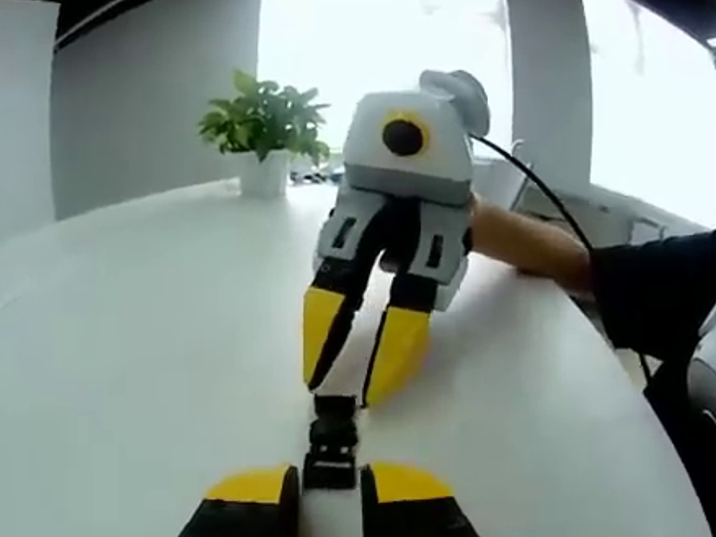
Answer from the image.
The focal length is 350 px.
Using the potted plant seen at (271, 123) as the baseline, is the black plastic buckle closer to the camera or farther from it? closer
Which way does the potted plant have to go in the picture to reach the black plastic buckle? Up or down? down
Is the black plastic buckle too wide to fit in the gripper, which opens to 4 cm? No.
